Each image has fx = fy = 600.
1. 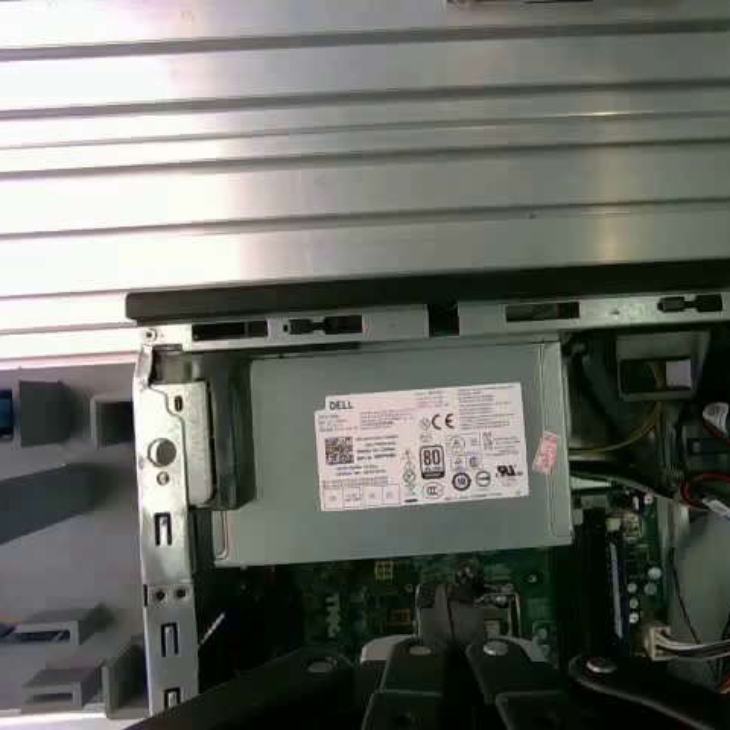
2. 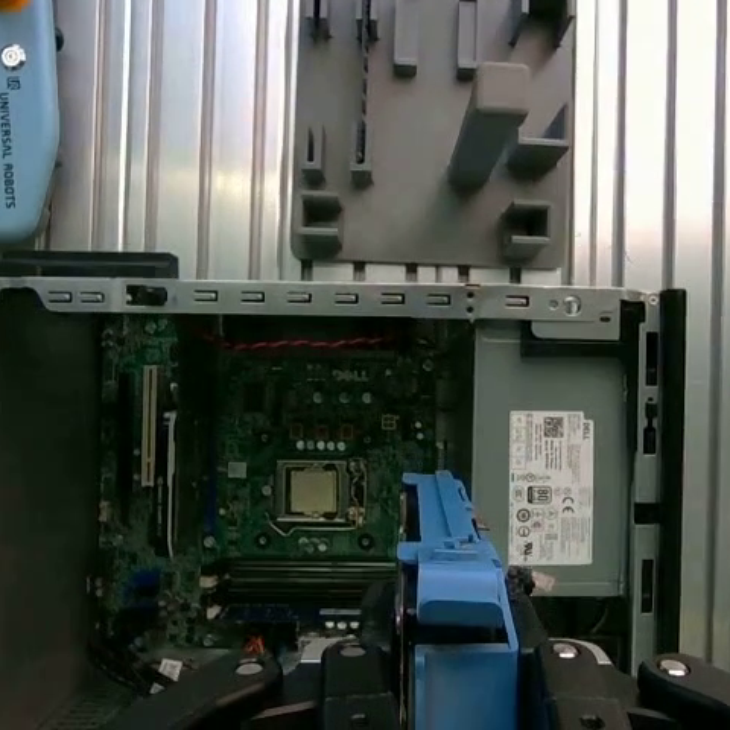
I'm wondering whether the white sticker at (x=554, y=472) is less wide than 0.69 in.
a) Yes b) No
b)
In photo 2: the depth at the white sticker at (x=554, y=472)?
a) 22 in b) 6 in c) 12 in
c)
